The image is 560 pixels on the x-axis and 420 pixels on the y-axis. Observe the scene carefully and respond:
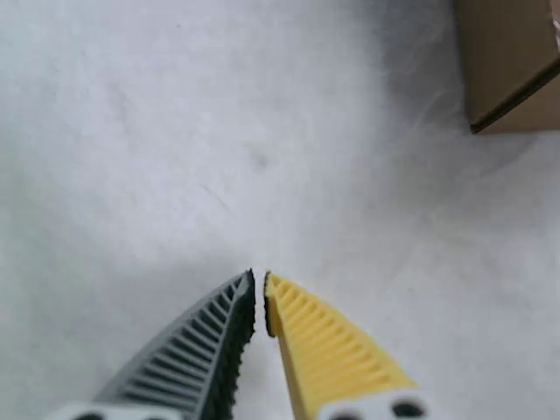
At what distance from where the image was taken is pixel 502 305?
0.478ft

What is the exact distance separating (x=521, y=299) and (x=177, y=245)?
0.13 meters

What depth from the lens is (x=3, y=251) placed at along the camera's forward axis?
0.507ft

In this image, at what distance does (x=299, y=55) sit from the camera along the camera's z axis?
0.16 m

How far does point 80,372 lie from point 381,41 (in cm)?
17.5

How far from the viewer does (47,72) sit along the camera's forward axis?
0.17m

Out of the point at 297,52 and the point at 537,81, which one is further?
the point at 297,52

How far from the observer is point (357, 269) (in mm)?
149

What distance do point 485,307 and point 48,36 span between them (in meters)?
0.21

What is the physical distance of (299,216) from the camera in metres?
0.15

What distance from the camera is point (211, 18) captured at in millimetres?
167

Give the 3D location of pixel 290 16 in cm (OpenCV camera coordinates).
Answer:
(0.4, -8.2, 16.6)

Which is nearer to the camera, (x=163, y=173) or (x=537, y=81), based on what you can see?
(x=537, y=81)

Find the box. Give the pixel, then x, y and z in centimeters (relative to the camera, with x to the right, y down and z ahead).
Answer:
[512, 70], at (7.3, -4.5, 12.5)

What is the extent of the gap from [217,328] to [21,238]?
3.97 inches

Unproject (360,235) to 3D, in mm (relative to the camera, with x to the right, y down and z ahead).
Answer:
(30, 9, 151)

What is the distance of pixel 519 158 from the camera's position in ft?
0.50

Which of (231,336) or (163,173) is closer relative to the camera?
(231,336)
